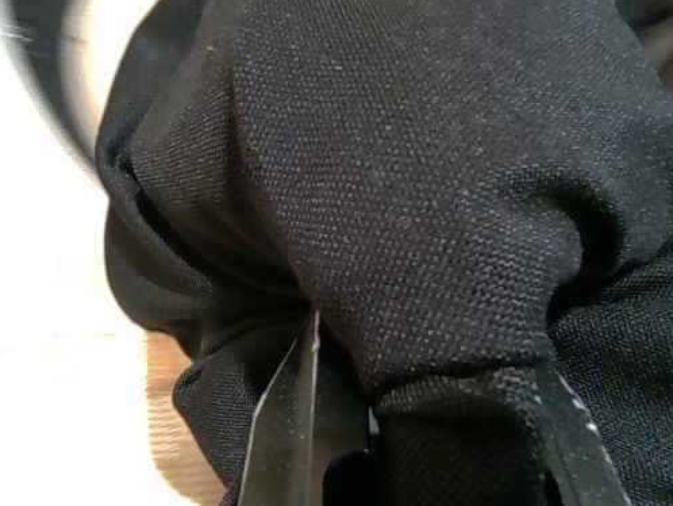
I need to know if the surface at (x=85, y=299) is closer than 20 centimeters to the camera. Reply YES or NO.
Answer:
NO
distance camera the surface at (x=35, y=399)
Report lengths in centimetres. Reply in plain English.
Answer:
Its depth is about 25.7 centimeters.
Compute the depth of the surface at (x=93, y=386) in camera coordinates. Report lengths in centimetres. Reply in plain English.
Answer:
The camera is 27.3 centimeters from the surface at (x=93, y=386).
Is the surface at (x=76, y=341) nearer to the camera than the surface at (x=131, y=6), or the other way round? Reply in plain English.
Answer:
Closer: the surface at (x=76, y=341)
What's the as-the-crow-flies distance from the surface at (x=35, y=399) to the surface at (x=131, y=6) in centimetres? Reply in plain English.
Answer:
Just about 22.6 centimeters.
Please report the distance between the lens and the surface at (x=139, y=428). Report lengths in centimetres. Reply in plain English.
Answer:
27.5 centimeters, roughly.
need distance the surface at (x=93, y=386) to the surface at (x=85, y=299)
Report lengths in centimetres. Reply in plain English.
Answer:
About 4.7 centimeters, straight-line.
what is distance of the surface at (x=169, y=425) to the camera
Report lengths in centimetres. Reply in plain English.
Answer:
27.7 centimeters from the camera.
